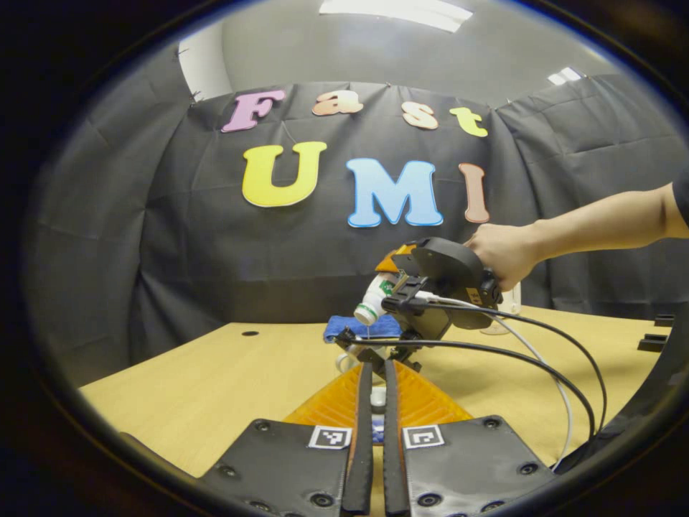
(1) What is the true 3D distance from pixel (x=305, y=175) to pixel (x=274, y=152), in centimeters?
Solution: 20.2
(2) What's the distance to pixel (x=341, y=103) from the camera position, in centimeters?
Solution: 92.6
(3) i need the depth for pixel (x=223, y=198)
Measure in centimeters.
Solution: 80.3
